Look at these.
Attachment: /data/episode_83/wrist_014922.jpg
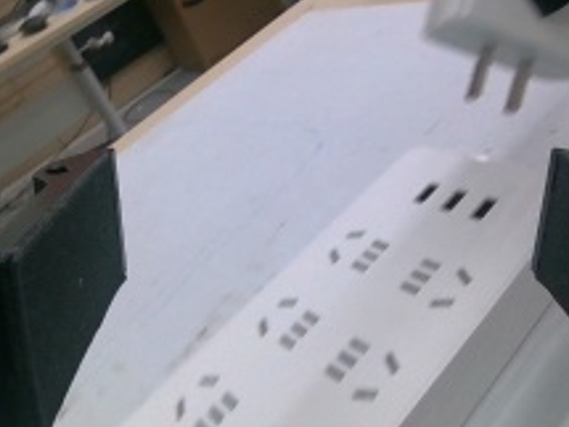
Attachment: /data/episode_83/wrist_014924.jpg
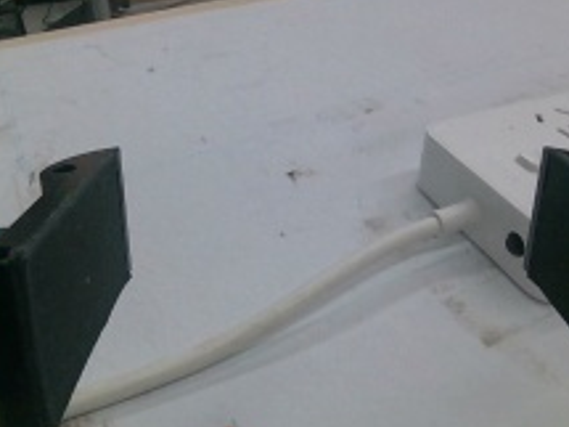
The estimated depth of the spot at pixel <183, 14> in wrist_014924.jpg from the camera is 45.8 centimeters.
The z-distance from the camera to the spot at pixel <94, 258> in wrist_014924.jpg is 8.6 centimeters.
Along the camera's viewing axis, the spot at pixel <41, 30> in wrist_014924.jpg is 217.3 centimeters out.
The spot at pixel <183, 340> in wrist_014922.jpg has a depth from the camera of 28.1 centimeters.
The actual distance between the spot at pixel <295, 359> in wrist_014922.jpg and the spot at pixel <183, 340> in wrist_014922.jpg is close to 9.2 centimeters.
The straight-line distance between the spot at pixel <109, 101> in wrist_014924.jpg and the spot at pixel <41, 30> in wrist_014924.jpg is 211.4 centimeters.
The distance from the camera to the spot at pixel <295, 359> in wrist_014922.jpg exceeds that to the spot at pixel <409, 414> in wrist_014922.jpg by 3.2 centimeters.
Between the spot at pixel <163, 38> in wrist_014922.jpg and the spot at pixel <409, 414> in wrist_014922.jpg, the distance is 264.7 centimeters.
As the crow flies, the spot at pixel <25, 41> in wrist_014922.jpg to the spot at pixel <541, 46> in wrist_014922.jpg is 147.2 centimeters.
